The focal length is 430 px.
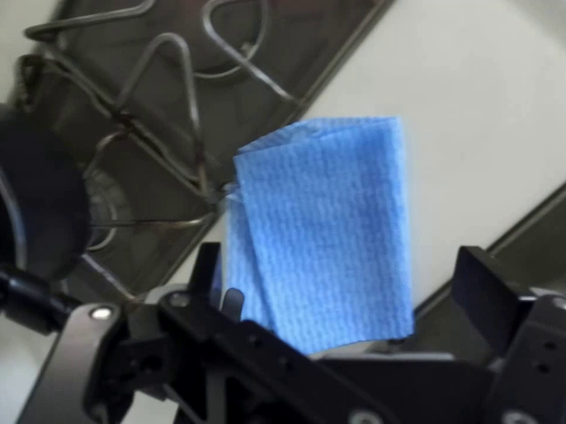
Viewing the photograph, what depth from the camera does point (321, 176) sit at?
0.34m

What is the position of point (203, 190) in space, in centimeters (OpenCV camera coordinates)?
(-6.2, -1.7, 33.3)

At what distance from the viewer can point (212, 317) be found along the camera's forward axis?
105 mm

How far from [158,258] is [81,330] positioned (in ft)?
1.03

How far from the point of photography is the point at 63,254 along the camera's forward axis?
1.062ft

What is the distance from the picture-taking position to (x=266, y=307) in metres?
0.34

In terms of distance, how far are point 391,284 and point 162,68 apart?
0.26 meters

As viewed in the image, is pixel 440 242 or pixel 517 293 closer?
pixel 517 293

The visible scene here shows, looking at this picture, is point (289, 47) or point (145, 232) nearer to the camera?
point (289, 47)

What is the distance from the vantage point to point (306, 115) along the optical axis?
335mm

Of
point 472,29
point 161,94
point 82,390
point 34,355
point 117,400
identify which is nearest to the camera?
point 82,390

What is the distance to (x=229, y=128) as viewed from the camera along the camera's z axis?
36.1 cm

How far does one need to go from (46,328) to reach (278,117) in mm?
257

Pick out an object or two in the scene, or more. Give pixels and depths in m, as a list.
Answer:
- cloth [329,229]: 0.345 m

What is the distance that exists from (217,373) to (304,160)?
25.5 cm

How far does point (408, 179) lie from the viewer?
1.083ft

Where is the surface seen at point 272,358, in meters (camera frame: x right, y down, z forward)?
(-0.002, 0.029, 0.086)

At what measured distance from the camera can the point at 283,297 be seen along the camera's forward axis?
0.34 meters
